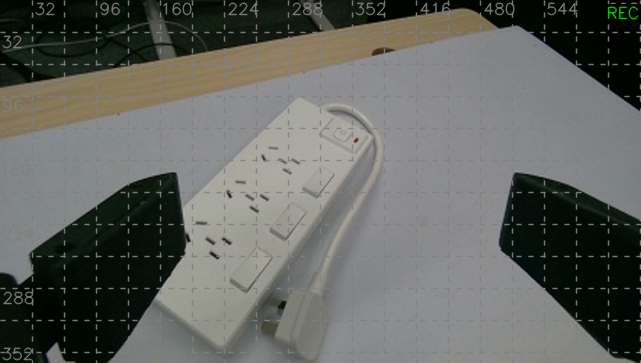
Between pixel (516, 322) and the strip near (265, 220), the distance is 21cm.
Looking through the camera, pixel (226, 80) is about 38cm away.
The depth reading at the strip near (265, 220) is 24cm.
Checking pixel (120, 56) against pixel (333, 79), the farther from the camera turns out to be pixel (120, 56).
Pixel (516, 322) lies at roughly 25cm from the camera.
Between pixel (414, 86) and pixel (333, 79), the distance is 10cm.
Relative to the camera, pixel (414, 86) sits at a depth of 39cm.
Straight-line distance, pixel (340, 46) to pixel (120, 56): 132cm.
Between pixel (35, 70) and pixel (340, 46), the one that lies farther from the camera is pixel (35, 70).
